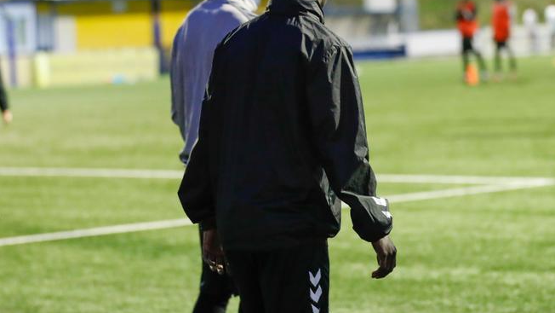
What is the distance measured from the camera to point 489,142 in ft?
60.4

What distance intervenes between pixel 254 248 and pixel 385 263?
0.45 meters

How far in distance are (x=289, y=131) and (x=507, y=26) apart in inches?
1249

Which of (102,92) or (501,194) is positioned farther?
(102,92)

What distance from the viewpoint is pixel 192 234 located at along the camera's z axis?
11923 mm

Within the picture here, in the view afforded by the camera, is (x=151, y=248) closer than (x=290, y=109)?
No

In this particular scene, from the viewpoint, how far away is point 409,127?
847 inches

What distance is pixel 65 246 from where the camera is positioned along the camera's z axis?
38.4ft

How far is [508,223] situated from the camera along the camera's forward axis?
1157 centimetres

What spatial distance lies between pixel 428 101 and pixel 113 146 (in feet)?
29.2

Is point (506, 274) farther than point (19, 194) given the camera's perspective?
No

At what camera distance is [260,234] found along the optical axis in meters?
4.60

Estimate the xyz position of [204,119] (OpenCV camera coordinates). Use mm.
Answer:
(-258, -130, 4815)

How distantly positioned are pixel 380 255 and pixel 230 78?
31.5 inches

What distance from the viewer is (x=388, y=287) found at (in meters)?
9.23

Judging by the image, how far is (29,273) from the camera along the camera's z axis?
10467mm

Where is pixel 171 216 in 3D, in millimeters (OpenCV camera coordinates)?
(-1024, 577, 13149)

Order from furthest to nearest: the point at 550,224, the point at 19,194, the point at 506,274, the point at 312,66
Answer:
the point at 19,194 → the point at 550,224 → the point at 506,274 → the point at 312,66

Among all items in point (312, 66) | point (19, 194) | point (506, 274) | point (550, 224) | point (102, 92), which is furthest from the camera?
point (102, 92)

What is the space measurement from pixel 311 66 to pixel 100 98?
30.4 meters

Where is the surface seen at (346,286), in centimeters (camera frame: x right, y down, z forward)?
(47, 90, 935)

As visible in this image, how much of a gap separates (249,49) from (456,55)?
52806 millimetres

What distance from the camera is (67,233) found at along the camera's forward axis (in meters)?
12.4
